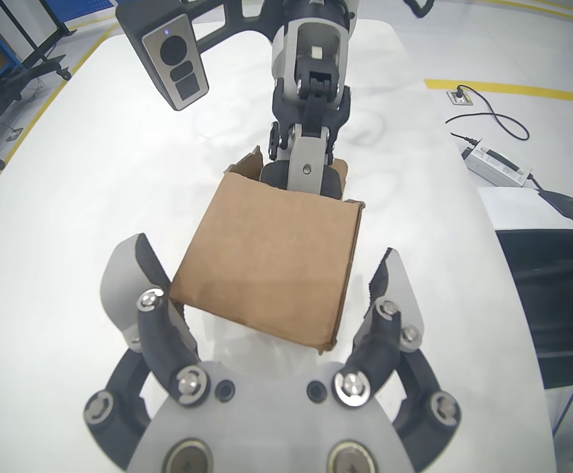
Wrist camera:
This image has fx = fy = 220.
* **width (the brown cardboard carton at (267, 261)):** 8.3 centimetres
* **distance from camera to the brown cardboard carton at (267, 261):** 10.9 centimetres
